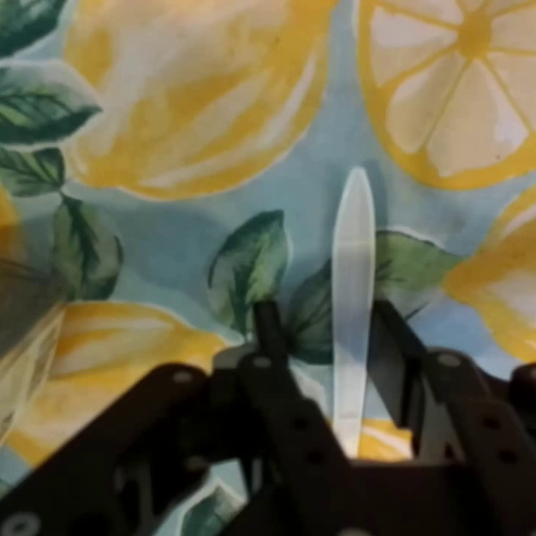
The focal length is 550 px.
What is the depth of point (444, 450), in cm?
10.4
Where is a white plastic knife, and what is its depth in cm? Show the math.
Pixel: (353, 235)
Edge pixels: (332, 312), (369, 312)
Size in the image = 369 − 332 = 37 px
Real size ≈ 1.1 cm
Depth = focal length × real size / size in the image = 550 × 1.1 / 37 = 16.4 cm
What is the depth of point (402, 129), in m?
0.15
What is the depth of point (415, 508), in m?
0.08
